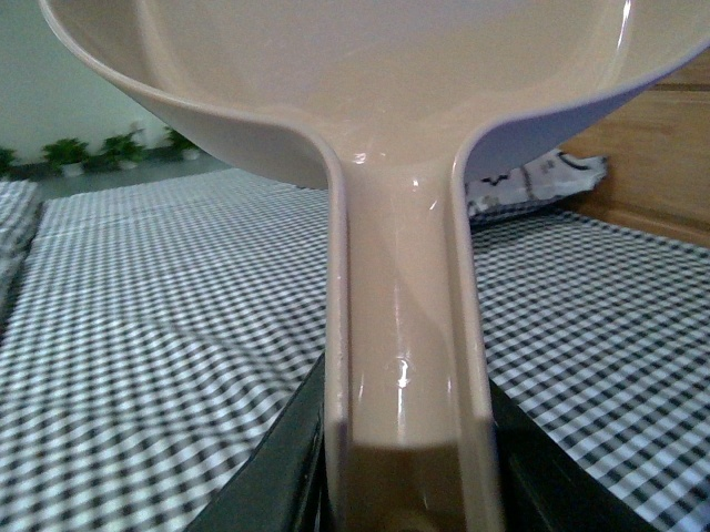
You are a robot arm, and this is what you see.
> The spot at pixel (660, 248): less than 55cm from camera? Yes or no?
No.
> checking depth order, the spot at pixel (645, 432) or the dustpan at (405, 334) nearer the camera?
The dustpan at (405, 334).
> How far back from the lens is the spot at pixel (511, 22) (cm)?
17.4cm.
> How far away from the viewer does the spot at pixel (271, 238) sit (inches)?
35.6in.
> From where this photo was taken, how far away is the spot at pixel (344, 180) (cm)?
9.7cm.
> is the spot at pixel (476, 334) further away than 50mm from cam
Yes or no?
Yes.
